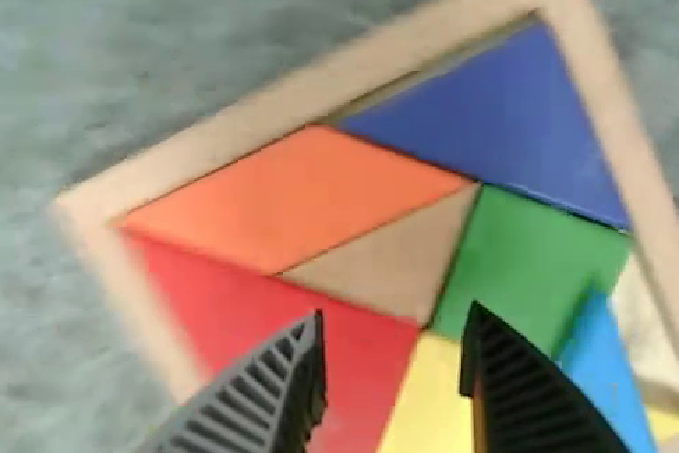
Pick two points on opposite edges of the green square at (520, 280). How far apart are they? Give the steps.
True size ≈ 3.1 cm
Opposite edges: (455, 256), (580, 302)
Apparent size = √((580 - 455)² + (302 - 256)²) = 133 px
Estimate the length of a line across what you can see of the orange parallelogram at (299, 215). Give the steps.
True size ≈ 2.6 cm
Opposite edges: (268, 146), (317, 254)
Apparent size = √((317 - 268)² + (254 - 146)²) = 119 px
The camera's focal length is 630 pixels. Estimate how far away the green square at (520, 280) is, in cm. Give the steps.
Distance = focal length × true size / apparent size = 630 × 3.1 / 133 = 14.7 cm
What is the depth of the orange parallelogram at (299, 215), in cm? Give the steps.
Distance = focal length × true size / apparent size = 630 × 2.6 / 119 = 13.8 cm
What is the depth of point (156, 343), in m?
0.143
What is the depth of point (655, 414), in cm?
14.9
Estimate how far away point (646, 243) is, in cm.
14.1
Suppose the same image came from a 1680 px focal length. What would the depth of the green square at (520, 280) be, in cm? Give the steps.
Distance = focal length × true size / apparent size = 1680 × 3.1 / 133 = 39.2 cm
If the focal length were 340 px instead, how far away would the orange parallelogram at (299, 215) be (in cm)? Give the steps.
Distance = focal length × true size / apparent size = 340 × 2.6 / 119 = 7.4 cm
